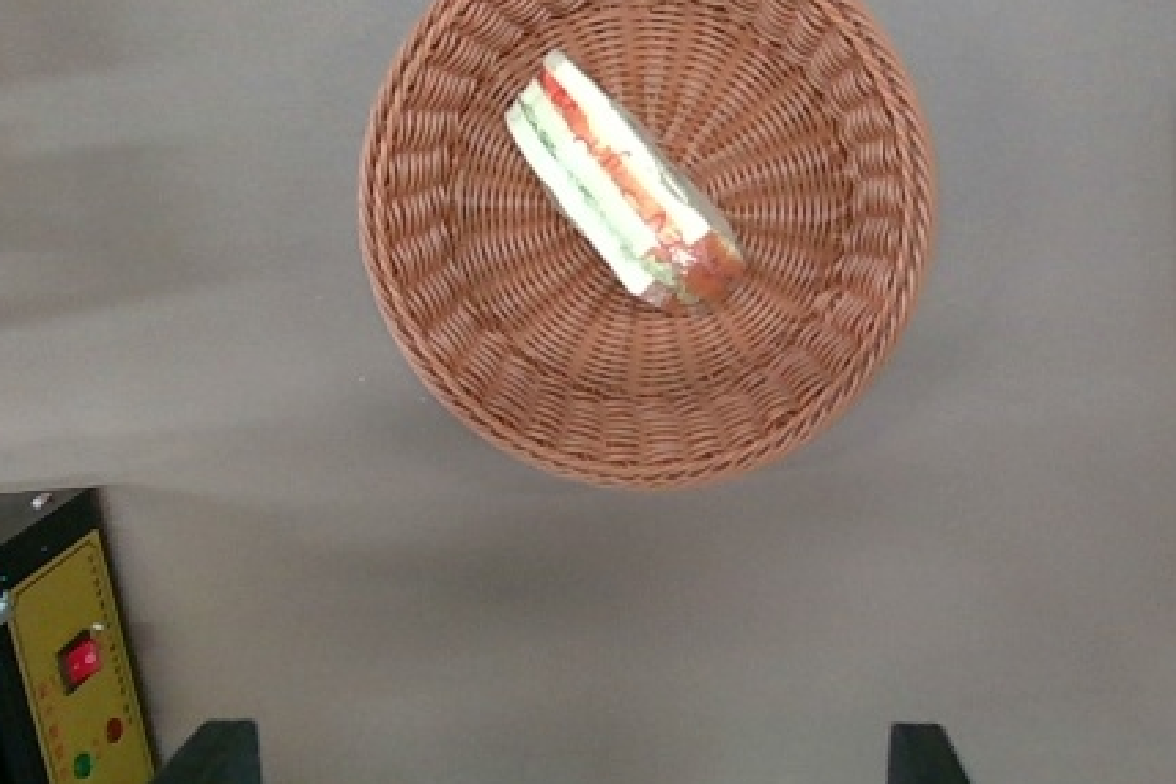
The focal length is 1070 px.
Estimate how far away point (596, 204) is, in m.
0.493
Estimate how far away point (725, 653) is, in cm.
66.2
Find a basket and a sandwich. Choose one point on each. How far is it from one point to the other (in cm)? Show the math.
Basket: at (467, 313), depth ≈ 58.9 cm
Sandwich: at (620, 179), depth ≈ 48.8 cm
Difference in the image plane ≈ 10.4 cm
Depth difference = 58.9 - 48.8 = 10.1 cm
Distance = √(difference in the image plane² + depth difference²) = √(10.4² + 10.1²) = 14.5 cm
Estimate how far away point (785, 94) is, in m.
0.563
